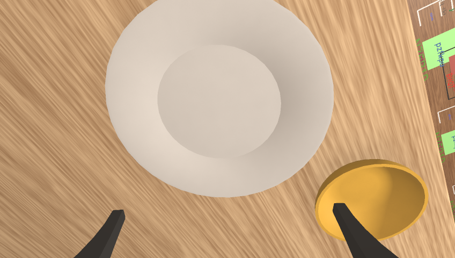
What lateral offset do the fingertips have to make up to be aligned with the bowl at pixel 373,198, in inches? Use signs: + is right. 6.3
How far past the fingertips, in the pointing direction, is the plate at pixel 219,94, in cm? 13.0
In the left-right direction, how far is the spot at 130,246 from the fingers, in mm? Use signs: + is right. -129
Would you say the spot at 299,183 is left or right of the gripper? right
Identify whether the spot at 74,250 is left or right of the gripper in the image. left
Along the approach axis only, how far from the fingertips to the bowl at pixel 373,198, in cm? 12.0
